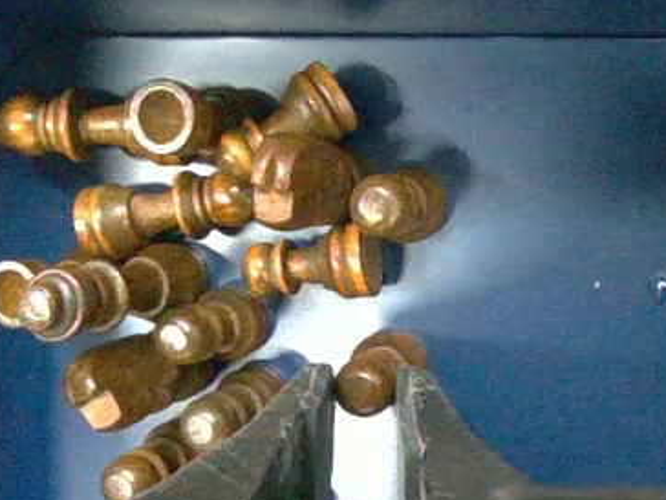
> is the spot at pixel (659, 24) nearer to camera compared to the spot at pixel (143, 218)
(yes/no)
Yes
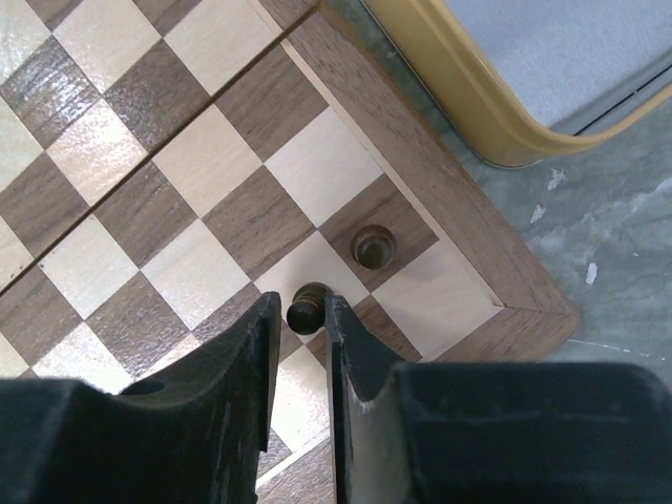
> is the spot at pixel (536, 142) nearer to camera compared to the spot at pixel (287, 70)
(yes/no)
Yes
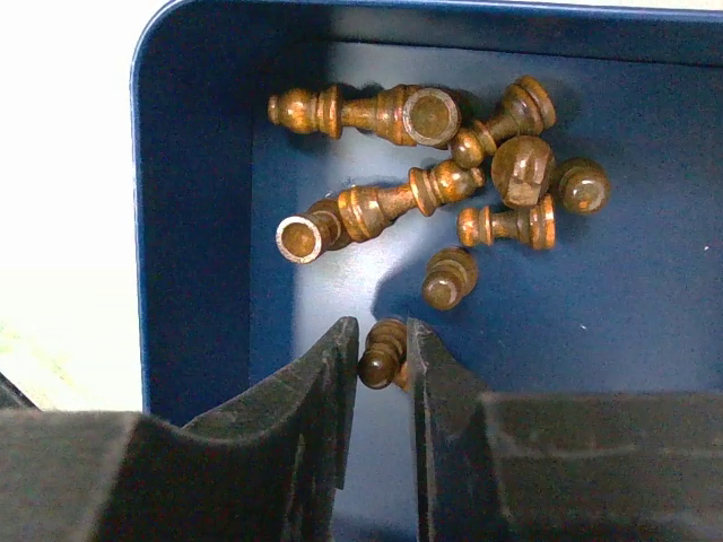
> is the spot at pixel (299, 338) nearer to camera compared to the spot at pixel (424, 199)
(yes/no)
No
